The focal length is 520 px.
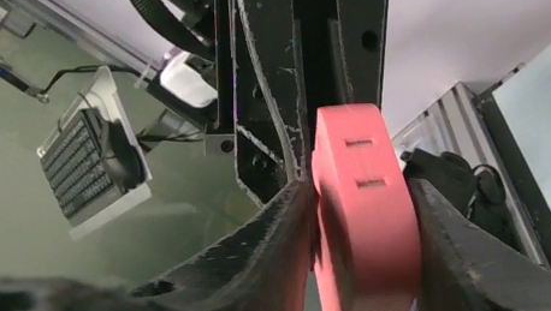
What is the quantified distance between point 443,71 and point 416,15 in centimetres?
10.6

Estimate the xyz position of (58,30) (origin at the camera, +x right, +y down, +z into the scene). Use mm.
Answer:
(-297, -175, 766)

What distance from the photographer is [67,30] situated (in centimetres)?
76.0

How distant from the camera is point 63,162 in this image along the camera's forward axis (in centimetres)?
92.1

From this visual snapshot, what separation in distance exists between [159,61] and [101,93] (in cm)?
9.4

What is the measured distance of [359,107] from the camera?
13.6 centimetres

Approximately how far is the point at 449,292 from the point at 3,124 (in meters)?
1.312

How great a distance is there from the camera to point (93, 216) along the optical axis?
913mm

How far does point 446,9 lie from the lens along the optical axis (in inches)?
27.89

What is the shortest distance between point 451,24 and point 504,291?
726 millimetres

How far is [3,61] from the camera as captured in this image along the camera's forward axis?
749mm

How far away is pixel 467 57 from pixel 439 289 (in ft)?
2.393

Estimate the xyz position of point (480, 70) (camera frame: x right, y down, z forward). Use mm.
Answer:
(320, -133, 764)

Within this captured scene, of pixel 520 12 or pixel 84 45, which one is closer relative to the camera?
pixel 520 12

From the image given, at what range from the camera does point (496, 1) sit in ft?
2.275

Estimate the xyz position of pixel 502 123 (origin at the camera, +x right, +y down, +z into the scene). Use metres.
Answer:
(0.307, -0.043, 0.662)

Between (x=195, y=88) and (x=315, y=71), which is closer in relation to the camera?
(x=315, y=71)

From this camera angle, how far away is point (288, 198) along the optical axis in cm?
12.6

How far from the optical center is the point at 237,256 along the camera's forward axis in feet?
0.302

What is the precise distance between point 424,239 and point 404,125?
0.756m

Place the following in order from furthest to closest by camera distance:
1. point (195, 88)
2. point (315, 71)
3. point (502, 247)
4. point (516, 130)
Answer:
point (516, 130) → point (195, 88) → point (315, 71) → point (502, 247)

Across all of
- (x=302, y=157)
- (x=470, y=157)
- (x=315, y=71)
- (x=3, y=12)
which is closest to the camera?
(x=302, y=157)
